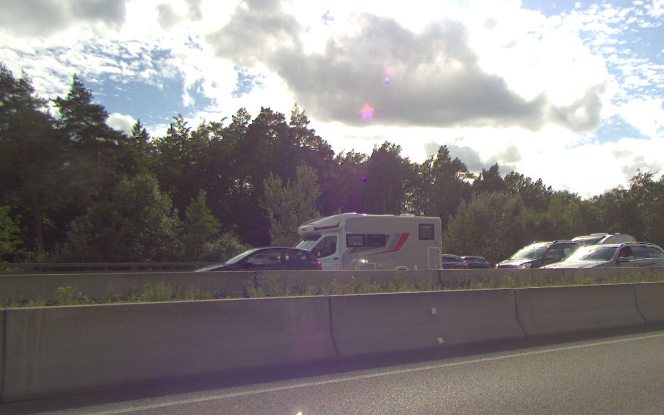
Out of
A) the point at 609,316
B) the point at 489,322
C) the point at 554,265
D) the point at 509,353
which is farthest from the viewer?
the point at 554,265

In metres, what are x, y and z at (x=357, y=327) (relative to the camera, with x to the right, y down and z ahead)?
(0.35, 1.55, 6.50)

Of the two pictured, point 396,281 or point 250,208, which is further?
point 250,208

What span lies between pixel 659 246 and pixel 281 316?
69821mm

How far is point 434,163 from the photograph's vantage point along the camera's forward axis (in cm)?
7658

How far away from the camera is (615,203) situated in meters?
62.5

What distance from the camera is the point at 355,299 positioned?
6.59m

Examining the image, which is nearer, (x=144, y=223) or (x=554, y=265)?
(x=554, y=265)

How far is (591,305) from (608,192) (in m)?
62.9

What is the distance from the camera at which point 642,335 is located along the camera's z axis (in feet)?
25.6

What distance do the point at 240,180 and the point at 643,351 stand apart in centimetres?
5580

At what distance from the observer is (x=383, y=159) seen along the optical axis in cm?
6643

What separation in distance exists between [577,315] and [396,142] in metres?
66.7

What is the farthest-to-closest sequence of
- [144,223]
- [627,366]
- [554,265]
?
[144,223]
[554,265]
[627,366]

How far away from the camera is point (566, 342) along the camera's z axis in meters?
7.34

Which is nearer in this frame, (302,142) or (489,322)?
(489,322)

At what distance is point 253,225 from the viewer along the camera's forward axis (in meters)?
65.9

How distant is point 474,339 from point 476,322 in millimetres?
294

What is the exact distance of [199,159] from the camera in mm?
51772

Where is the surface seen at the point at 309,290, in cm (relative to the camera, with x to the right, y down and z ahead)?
(-30, 109, 671)

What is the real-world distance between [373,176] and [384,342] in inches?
2348

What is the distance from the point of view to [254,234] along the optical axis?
58.4 metres

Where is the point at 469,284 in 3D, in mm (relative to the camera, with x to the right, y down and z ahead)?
(2249, 1204, 7968)
